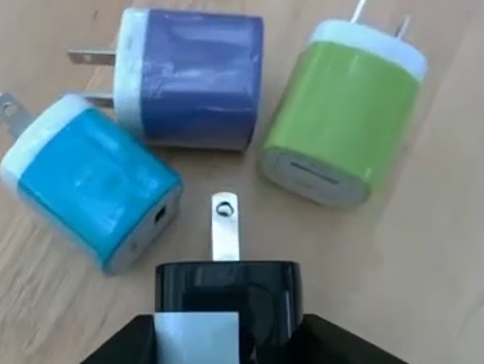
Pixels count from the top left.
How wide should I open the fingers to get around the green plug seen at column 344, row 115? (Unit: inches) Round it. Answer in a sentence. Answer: Width-wise, the green plug seen at column 344, row 115 comes in at 1 in.
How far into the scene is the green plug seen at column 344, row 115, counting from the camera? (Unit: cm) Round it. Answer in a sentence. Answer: The green plug seen at column 344, row 115 has a depth from the camera of 10 cm.
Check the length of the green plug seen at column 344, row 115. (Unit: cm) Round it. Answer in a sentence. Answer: The physical length of the green plug seen at column 344, row 115 comes to roughly 4 cm.
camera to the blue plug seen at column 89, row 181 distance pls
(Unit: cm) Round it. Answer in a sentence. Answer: The depth of the blue plug seen at column 89, row 181 is 10 cm.
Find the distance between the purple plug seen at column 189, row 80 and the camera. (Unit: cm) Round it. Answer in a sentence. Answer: In camera coordinates, the purple plug seen at column 189, row 80 has a depth of 10 cm.
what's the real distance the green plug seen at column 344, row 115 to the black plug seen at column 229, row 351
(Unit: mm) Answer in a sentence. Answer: The real-world distance between the green plug seen at column 344, row 115 and the black plug seen at column 229, row 351 is approximately 57 mm.
